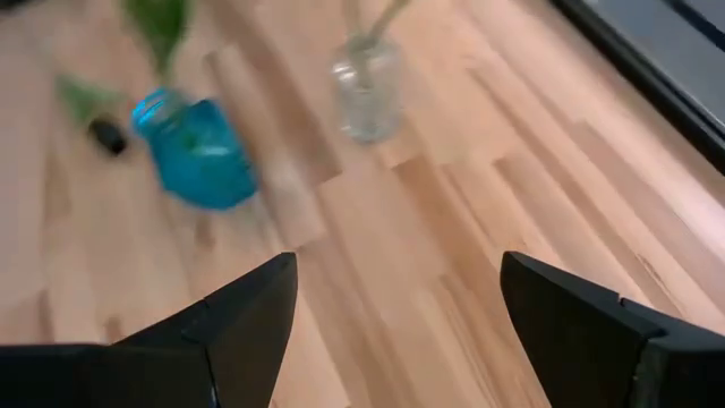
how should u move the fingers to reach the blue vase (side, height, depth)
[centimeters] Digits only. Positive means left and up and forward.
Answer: (+14.8, +1.0, +18.2)
